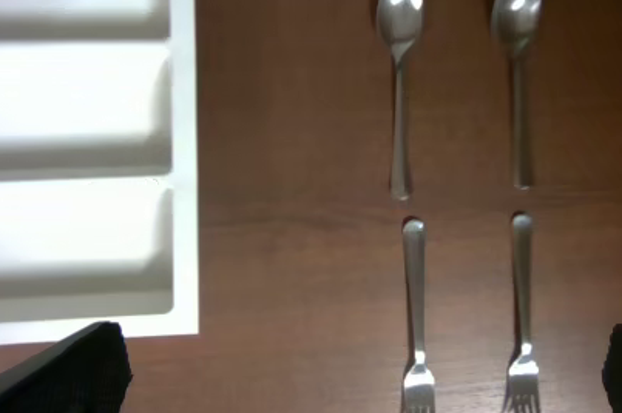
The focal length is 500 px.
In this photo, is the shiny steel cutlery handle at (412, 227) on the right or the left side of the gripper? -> right
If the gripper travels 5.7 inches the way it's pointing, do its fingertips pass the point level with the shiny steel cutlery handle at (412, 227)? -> no
